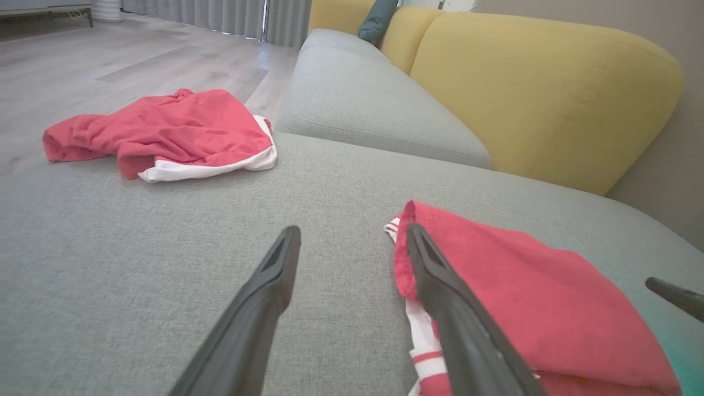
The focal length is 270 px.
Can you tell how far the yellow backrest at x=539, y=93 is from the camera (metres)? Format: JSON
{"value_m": 0.645}
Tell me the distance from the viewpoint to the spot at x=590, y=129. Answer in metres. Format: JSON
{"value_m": 0.592}
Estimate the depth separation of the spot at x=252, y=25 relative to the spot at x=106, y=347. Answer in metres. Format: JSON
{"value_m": 2.945}
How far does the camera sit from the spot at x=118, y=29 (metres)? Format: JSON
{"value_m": 2.172}
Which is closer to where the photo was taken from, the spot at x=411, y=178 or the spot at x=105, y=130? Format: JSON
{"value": "spot at x=105, y=130"}
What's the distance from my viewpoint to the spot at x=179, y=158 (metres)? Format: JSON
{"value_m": 0.272}
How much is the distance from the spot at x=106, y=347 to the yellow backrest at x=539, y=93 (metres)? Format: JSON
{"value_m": 0.862}
